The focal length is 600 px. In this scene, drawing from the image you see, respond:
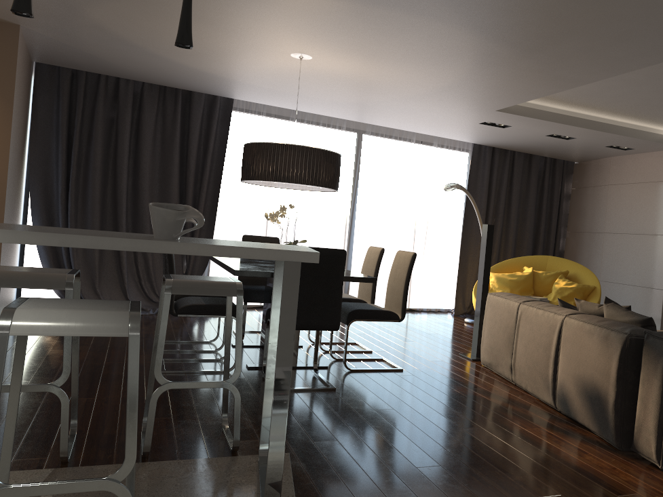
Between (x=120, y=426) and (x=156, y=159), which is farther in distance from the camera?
(x=156, y=159)

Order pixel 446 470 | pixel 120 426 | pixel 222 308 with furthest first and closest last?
pixel 222 308 → pixel 120 426 → pixel 446 470

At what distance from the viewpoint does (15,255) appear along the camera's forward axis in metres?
6.40

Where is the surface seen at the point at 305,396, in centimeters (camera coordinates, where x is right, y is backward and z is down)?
(-17, -392, 96)

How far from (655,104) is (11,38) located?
5935 millimetres

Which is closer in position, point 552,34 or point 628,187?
point 552,34

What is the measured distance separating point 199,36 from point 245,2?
38.9 inches

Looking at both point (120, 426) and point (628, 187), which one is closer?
point (120, 426)

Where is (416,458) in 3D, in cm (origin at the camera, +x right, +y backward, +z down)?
(42, -294, 104)

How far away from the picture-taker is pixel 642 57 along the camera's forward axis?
3.97 m

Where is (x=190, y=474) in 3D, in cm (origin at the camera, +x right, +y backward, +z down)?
(-59, -263, 96)

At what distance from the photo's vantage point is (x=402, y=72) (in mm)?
5101

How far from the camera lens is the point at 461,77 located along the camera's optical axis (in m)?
5.04

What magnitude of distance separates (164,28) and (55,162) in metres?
2.76

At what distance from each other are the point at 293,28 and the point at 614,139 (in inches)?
179

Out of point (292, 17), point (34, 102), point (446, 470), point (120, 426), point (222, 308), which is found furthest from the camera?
point (34, 102)

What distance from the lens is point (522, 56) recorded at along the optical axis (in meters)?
4.29

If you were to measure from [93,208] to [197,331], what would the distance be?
1.93 m

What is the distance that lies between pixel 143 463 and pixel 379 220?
5.99 meters

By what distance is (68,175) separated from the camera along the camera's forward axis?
6818 millimetres

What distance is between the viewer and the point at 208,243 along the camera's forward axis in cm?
218

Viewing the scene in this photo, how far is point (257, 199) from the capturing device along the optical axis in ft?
25.3

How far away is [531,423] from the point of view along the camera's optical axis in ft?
11.8
